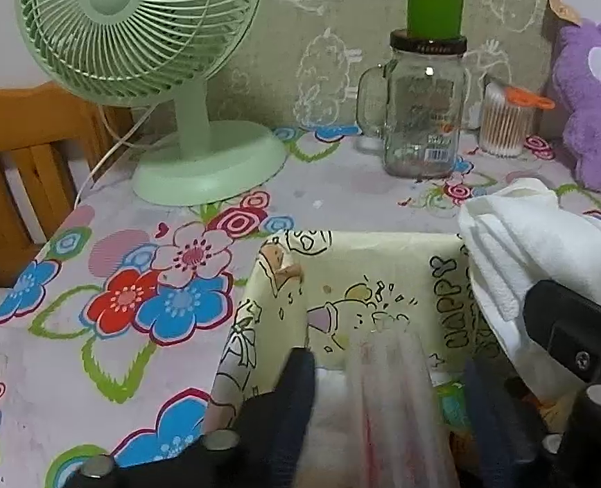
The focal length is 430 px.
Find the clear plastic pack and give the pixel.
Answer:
(410, 466)

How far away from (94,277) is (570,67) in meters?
0.51

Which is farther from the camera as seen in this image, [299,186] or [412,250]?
[299,186]

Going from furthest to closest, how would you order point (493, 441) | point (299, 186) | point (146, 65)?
point (299, 186) → point (146, 65) → point (493, 441)

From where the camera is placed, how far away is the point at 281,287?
0.17 m

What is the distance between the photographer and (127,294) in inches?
11.93

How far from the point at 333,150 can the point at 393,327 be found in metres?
0.31

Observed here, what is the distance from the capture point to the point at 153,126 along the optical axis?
1.786 ft

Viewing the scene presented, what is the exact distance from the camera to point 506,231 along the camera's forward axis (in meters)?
0.12

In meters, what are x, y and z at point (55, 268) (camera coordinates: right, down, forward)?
(-0.223, 0.020, 0.338)

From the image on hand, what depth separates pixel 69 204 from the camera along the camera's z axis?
1.982ft

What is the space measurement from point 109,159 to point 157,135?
0.07m

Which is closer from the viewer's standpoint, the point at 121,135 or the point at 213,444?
the point at 213,444

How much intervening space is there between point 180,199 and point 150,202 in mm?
37

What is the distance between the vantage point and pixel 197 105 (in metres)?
0.41

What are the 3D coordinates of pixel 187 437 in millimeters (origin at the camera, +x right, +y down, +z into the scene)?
(-65, 102, 209)

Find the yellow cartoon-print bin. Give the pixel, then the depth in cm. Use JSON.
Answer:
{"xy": [369, 258], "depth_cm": 17.4}

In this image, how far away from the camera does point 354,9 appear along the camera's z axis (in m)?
0.44

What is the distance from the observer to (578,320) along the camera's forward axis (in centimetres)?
8.8
